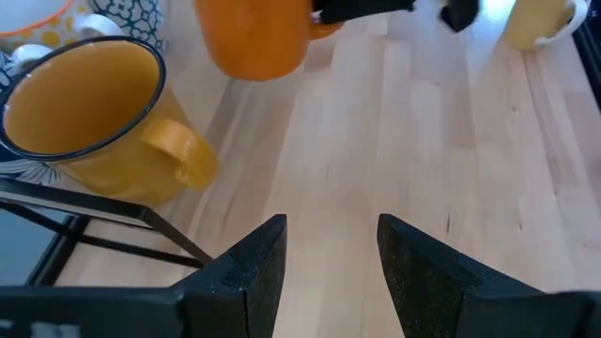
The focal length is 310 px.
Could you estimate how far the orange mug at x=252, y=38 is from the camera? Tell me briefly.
It's 25.0 cm away.
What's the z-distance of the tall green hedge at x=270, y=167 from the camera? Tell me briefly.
I can't answer that: there isn't a tall green hedge in the photo.
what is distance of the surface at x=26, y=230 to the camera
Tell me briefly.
That's 40.3 cm.
